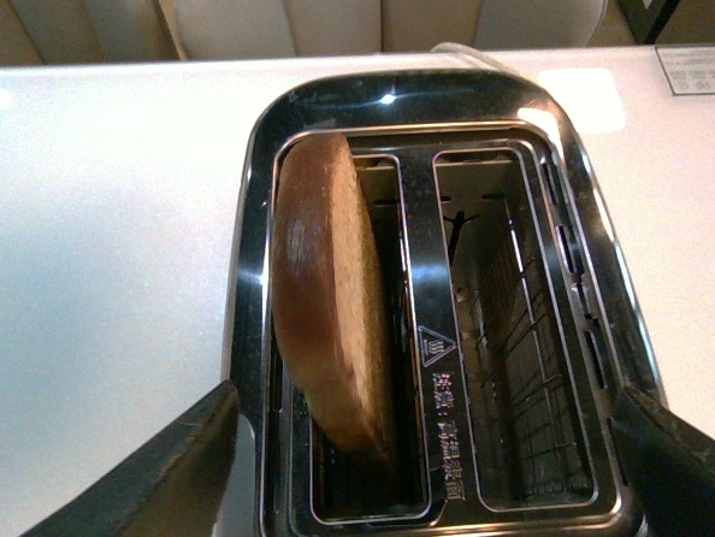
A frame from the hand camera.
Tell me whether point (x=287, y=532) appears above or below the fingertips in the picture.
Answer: below
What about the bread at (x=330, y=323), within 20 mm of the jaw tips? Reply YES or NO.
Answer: NO
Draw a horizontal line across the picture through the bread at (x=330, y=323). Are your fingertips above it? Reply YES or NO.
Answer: NO
